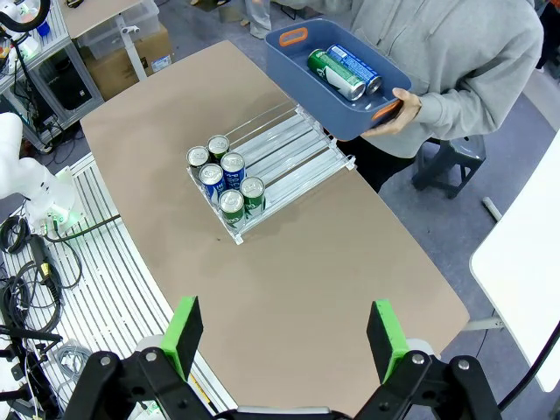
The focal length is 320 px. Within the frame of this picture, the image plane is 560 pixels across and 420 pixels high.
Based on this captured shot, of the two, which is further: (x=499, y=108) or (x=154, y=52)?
(x=154, y=52)

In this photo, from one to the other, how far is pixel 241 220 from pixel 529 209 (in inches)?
37.54

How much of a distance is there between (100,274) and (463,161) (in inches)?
68.97

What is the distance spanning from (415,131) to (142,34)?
1803 millimetres

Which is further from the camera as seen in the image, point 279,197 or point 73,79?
point 73,79

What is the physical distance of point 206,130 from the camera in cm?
86.4

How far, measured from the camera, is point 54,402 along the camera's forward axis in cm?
67.2

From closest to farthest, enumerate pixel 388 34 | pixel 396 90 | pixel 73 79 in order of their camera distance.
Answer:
pixel 396 90 < pixel 388 34 < pixel 73 79

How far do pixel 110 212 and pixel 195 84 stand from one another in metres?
0.492

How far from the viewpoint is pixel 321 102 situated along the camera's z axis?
1.906 feet

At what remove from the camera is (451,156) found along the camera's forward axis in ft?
4.956

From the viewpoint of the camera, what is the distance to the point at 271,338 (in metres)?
0.686

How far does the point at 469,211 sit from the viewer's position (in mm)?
1819

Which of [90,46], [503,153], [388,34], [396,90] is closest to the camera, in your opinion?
[396,90]

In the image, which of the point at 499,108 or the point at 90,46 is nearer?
the point at 499,108

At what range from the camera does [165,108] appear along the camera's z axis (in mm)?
890

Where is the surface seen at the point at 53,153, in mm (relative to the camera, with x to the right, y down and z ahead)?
(-1578, -448, 1777)

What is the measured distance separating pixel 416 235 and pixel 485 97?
129.7 cm

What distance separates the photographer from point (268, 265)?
0.742 m

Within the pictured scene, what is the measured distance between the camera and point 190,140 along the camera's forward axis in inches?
33.55

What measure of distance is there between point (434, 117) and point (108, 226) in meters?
0.950

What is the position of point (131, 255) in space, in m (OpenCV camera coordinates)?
(-0.439, 0.114, 0.865)

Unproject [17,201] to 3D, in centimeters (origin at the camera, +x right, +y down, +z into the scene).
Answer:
(-183.5, -11.1, 165.5)
